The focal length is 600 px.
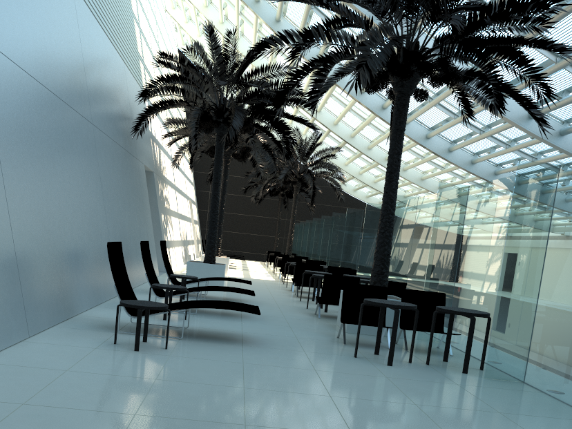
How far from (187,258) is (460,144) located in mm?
13148

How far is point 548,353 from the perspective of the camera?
22.7ft

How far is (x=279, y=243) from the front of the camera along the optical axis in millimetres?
40950

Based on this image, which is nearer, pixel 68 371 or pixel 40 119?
pixel 68 371

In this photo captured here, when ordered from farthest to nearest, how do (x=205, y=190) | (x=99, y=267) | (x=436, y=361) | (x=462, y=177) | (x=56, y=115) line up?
(x=205, y=190)
(x=462, y=177)
(x=99, y=267)
(x=56, y=115)
(x=436, y=361)

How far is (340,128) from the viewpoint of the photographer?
28.7 m

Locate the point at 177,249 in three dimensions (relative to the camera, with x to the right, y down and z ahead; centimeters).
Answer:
(-436, 139, 2429)

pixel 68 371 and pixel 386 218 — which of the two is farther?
pixel 386 218

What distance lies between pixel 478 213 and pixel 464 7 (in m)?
3.07

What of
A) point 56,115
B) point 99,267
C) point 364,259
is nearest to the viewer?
point 56,115

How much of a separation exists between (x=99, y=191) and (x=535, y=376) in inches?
320

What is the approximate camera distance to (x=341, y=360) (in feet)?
24.4

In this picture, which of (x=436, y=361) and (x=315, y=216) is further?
(x=315, y=216)

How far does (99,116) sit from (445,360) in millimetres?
8348

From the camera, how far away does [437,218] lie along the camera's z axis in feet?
33.5

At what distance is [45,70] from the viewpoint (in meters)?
9.05

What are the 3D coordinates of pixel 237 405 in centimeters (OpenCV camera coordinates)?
(-40, 158, 483)

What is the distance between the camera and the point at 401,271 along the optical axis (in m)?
13.0

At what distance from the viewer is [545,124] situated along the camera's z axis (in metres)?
10.9

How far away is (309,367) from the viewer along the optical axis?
6.72 m

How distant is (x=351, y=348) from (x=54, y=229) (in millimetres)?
4462

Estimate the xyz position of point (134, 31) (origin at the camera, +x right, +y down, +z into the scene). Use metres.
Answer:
(-4.75, -5.62, 19.87)

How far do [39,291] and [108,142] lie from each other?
20.9 ft
